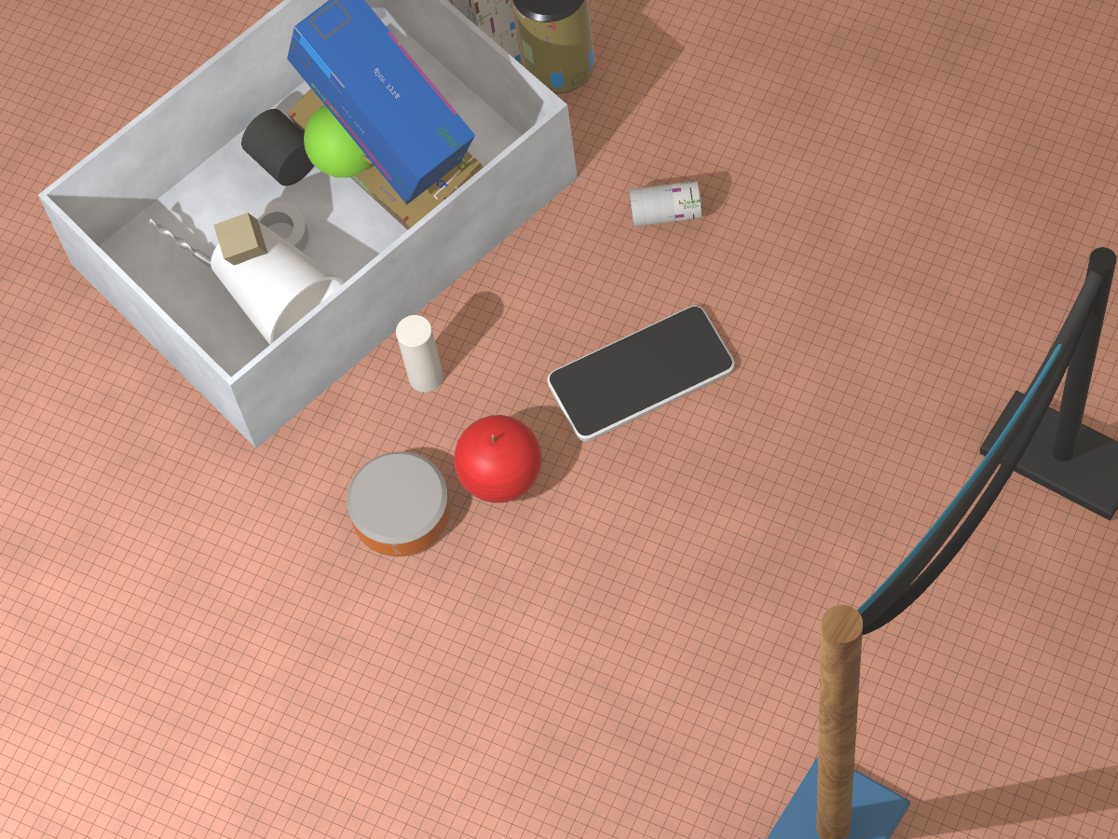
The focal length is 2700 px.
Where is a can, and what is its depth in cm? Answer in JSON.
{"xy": [399, 503], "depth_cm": 225.3}
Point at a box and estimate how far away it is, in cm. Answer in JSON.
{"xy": [379, 95], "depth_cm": 224.1}
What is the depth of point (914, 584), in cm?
192.6
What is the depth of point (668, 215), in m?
2.37
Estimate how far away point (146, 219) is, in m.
2.43
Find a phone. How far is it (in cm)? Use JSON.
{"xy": [640, 373], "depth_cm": 232.0}
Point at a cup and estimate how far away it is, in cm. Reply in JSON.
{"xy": [276, 284], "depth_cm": 229.9}
